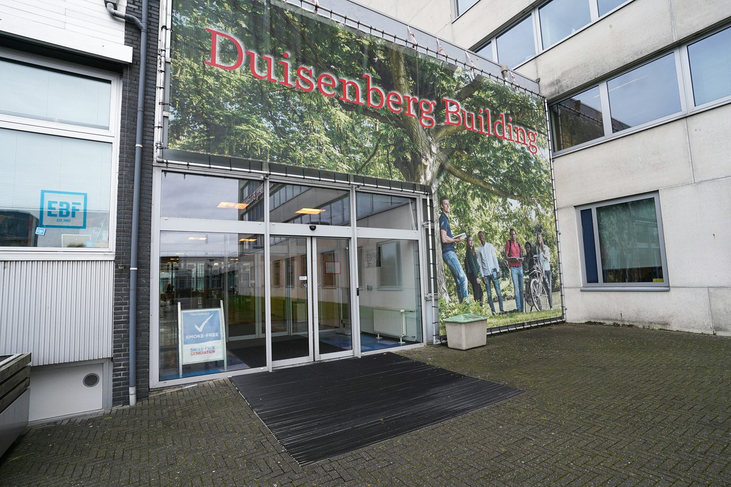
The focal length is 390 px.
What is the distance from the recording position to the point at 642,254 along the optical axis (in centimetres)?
930

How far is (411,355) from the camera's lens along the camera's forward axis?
23.7 feet

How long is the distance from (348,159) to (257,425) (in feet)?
15.1

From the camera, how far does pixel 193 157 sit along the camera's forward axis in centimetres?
582

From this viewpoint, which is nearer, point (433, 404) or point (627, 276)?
point (433, 404)

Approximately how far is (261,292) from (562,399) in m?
4.49

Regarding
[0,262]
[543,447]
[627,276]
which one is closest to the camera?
[543,447]

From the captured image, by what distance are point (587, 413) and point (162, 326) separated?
5405mm

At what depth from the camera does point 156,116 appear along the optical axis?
5406 mm

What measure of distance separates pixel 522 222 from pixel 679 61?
4.75 metres

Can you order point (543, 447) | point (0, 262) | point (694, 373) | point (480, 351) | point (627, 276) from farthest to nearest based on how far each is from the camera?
point (627, 276) → point (480, 351) → point (694, 373) → point (0, 262) → point (543, 447)

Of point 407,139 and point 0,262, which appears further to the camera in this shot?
point 407,139

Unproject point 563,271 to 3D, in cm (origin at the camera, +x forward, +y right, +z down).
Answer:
(1082, 543, 77)

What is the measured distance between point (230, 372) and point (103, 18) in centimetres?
519

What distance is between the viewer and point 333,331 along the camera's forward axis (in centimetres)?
722

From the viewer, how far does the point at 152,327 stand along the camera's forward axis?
5.43 m

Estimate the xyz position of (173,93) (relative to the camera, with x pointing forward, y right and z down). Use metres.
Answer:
(5.48, -2.67, -2.09)

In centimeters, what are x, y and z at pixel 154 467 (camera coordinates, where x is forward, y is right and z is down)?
(331, -177, 188)

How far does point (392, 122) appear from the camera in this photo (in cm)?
787

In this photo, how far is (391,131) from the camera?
7797 mm

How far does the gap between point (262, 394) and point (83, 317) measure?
2372 mm

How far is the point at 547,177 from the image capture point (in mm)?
10953

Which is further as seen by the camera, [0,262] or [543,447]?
[0,262]
